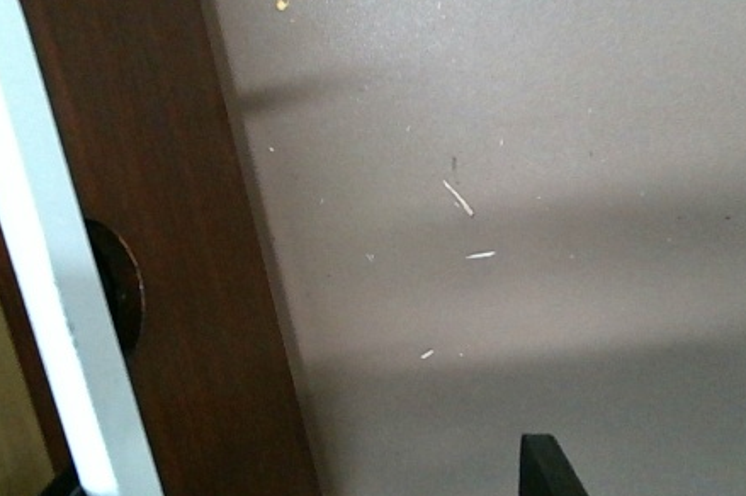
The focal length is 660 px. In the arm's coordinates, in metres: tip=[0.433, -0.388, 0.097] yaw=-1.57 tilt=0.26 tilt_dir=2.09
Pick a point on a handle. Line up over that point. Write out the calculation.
Handle: pixel (9, 175)
Going straight down, the gripper lands at: (401, 301)
Gap right in the image: about -0.041 m
Gap up in the image: about 0.077 m
Image right, in the arm's axes = (cos(yaw), sin(yaw)) = (cos(-1.57), sin(-1.57)) = (0.001, -1.000)
Image up, in the arm's axes = (-sin(yaw), cos(yaw)) = (1.000, 0.001)
Move = gap right * image right + gap up * image up = -0.041 * (0.001, -1.000) + 0.077 * (1.000, 0.001) = (0.077, 0.041) m
Target = tip + move = (0.433, -0.388) + (0.077, 0.041) = (0.510, -0.347) m
Length of the move = sqrt(0.077^2 + 0.041^2) = 0.087 m
Lined up to begin with (within 0.02 m)? 0.087 >= 0.02, so no
